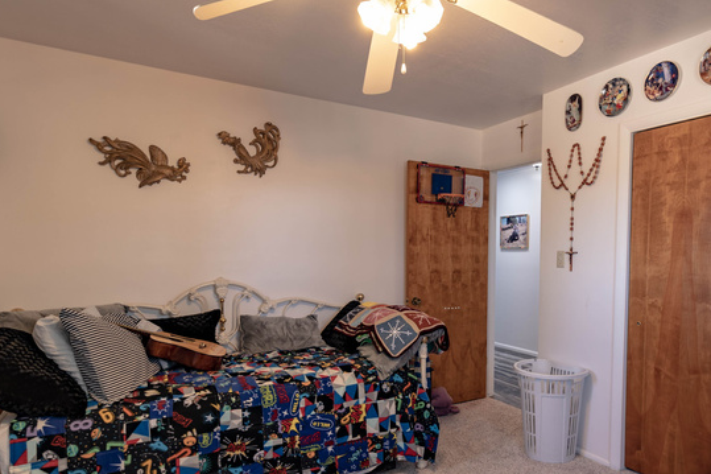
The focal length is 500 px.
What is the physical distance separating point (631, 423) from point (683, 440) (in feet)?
1.07

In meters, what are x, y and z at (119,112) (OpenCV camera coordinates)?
(-1.34, -0.71, 3.43)

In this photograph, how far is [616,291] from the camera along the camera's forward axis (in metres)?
2.75

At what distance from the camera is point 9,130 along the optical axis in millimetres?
3230

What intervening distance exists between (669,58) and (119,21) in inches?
111

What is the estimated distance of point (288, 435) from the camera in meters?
2.59

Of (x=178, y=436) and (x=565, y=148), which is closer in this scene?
(x=178, y=436)

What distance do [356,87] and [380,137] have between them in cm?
61

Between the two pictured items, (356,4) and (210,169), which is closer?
(356,4)

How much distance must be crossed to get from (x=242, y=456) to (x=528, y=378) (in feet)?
5.53

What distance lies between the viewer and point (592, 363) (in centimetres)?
290

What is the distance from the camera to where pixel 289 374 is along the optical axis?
2.73 metres

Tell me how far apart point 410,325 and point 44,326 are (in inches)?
68.6

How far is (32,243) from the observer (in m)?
3.22

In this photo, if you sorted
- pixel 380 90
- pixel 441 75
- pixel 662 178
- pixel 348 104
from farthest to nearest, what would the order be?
pixel 348 104
pixel 441 75
pixel 662 178
pixel 380 90

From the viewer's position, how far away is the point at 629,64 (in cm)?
279

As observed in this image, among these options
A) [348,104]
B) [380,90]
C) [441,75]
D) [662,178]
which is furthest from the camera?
[348,104]

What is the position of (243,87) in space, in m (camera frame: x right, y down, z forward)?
(-0.69, -0.97, 3.72)

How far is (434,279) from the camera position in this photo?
13.5 ft

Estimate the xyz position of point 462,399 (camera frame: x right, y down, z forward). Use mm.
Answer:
(954, 1418, 4127)

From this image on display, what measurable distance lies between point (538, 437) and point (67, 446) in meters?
2.40

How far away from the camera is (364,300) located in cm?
402
